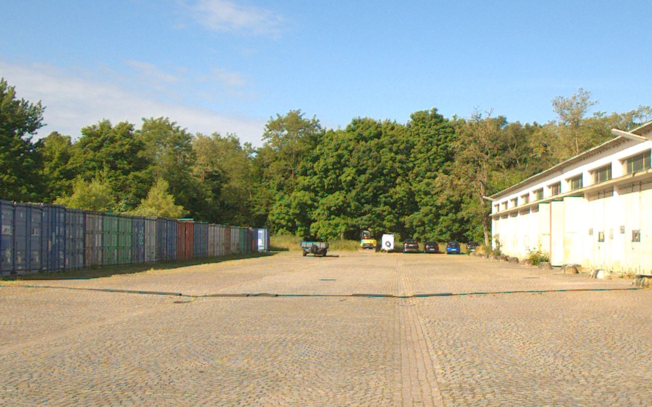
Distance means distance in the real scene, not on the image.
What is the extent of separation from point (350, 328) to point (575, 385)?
22.9 ft

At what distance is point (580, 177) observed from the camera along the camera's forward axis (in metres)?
46.0

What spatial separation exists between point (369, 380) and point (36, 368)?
4102 millimetres

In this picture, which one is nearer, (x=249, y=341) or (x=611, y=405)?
(x=611, y=405)

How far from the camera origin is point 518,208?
6574cm

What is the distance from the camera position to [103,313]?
19.7 m

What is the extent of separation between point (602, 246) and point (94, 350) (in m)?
32.6

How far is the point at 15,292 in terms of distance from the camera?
26.2 metres

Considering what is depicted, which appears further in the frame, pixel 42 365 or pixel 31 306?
pixel 31 306

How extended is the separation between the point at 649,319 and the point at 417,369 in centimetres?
725

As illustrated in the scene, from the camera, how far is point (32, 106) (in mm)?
76213

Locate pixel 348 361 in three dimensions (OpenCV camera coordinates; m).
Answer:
(0.30, 1.99, 11.31)

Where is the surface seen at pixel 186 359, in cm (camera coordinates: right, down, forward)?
(-181, 194, 1131)

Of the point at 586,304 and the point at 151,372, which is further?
the point at 586,304

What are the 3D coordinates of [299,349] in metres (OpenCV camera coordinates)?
(-0.39, 2.01, 12.40)

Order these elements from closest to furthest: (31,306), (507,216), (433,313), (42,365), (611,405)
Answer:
(611,405), (42,365), (433,313), (31,306), (507,216)

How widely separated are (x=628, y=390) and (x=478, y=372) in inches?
83.2

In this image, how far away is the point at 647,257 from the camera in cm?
3327

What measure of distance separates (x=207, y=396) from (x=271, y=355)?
10.4 feet

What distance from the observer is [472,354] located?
11.9m

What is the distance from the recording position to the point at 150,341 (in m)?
13.6

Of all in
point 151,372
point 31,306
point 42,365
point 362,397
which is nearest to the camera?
point 362,397

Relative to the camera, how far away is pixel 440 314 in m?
19.0
